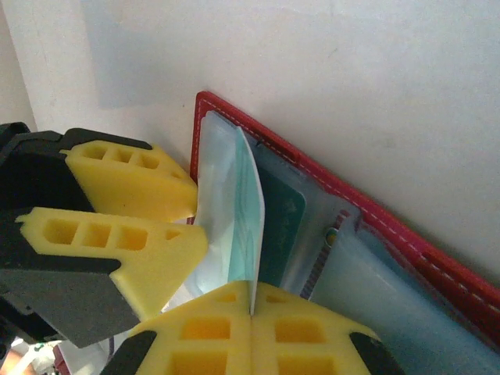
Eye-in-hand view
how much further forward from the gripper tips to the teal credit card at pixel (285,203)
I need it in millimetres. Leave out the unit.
19
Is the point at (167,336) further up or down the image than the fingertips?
down
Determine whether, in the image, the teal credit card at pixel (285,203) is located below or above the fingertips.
above
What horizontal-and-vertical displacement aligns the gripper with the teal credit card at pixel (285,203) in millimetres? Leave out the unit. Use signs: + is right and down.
[11, -22]
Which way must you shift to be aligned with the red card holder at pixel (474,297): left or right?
right
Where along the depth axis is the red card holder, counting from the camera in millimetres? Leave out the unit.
66
